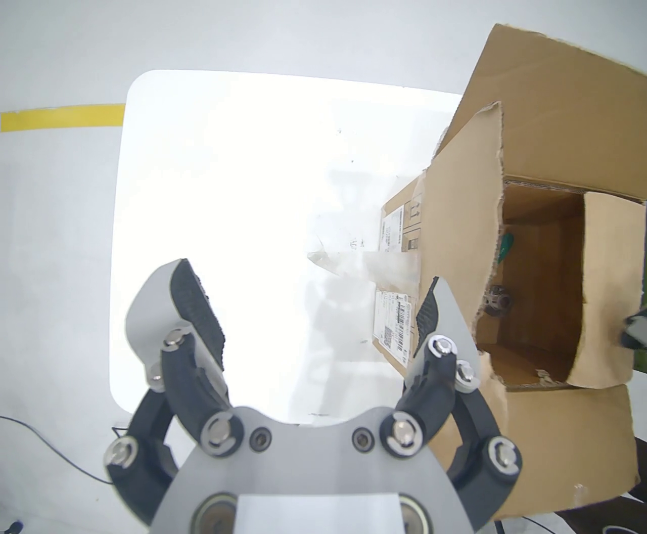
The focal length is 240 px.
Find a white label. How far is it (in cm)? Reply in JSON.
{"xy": [391, 325], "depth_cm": 32.4}
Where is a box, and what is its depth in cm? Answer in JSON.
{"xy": [542, 154], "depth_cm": 24.2}
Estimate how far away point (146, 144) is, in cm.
39.0
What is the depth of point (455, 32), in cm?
102.1
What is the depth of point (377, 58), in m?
1.01
